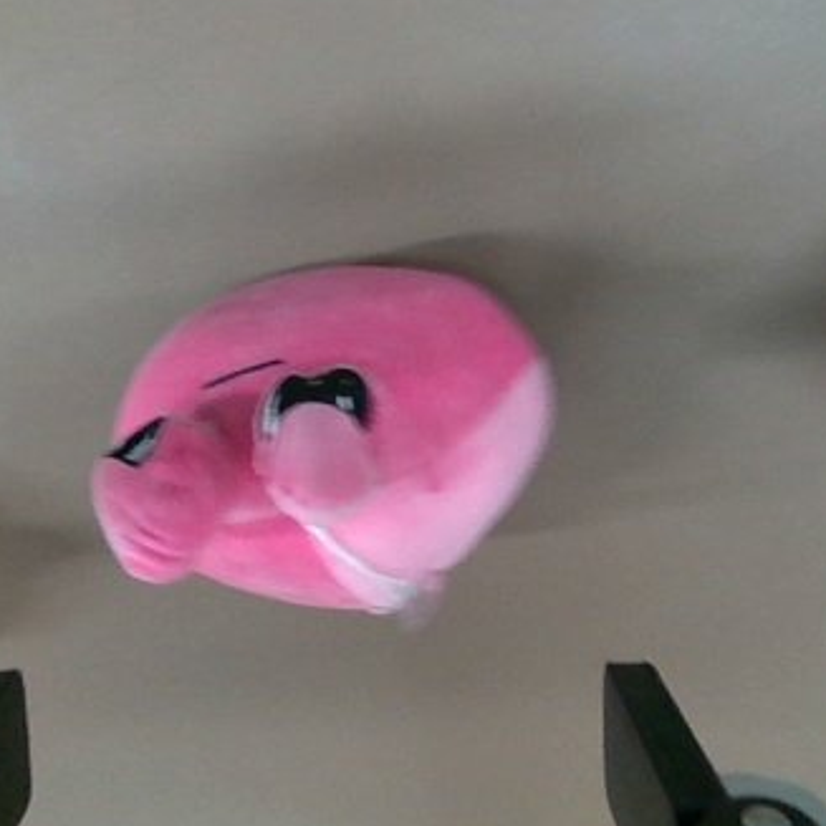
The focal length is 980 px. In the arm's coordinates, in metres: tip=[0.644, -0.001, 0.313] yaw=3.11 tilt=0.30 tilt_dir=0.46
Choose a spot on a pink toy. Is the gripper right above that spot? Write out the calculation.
Pink toy: pixel (329, 435)
Where the gripper would land: (530, 286)
Offset right in the image: about -0.040 m
Offset up in the image: about -0.008 m
Image right, in the arm's axes = (cos(yaw), sin(yaw)) = (cos(3.11), sin(3.11)) = (-1.000, 0.032)
Image up, in the arm's axes = (-sin(yaw), cos(yaw)) = (-0.032, -1.000)
Move = offset right * image right + offset up * image up = -0.040 * (-1.000, 0.032) + (-0.008) * (-0.032, -1.000) = (0.040, 0.007) m
New position = tip + move = (0.644, -0.001) + (0.040, 0.007) = (0.684, 0.006) m
Length of the move = sqrt(0.040^2 + 0.007^2) = 0.041 m
Lined up (within 0.02 m)? 0.041 >= 0.02, so no
